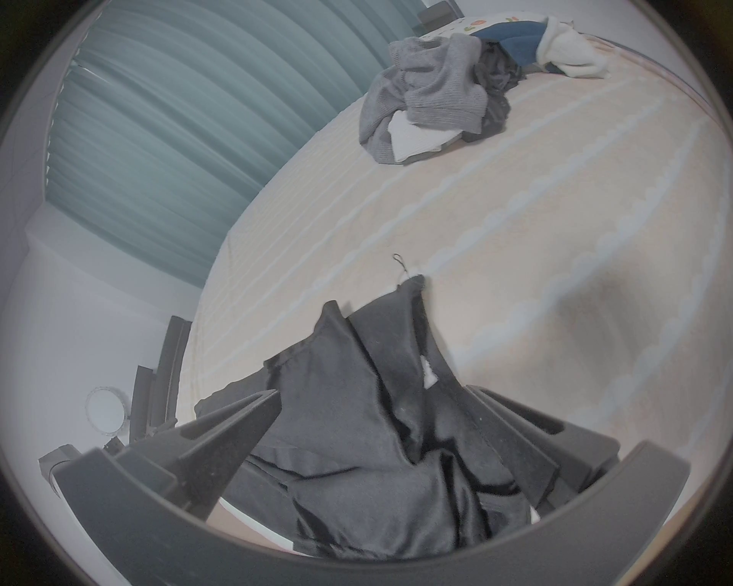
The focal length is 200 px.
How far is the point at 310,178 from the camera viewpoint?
491 mm

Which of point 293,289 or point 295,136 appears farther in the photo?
point 295,136

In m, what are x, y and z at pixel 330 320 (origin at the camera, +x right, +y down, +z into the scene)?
(-0.038, 0.029, 0.209)

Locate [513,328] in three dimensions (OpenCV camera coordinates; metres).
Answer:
(0.098, 0.023, 0.112)

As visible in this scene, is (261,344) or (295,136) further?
(295,136)

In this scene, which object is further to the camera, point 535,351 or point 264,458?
point 264,458

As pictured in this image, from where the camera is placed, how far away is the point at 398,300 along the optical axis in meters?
0.165

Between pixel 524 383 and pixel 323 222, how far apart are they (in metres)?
0.333

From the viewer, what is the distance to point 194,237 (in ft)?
4.871

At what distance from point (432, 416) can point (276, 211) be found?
25.22 inches

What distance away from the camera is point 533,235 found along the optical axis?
0.121 metres

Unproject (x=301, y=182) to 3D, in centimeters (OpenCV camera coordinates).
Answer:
(-19.3, -33.2, 52.9)

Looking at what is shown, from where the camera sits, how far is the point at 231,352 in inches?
14.16

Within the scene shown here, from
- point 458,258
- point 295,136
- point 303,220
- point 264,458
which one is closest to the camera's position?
point 458,258

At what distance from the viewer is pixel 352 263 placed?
0.761 ft

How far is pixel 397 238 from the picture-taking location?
0.205 meters

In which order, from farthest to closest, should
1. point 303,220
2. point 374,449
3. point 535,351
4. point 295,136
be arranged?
1. point 295,136
2. point 303,220
3. point 374,449
4. point 535,351

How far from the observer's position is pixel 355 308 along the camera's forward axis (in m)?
0.200

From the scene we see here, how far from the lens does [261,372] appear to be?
25.7cm

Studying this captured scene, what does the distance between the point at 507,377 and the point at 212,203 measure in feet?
6.492

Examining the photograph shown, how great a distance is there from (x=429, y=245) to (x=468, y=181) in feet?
0.289

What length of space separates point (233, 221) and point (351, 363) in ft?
6.166

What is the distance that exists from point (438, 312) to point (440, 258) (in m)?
0.049
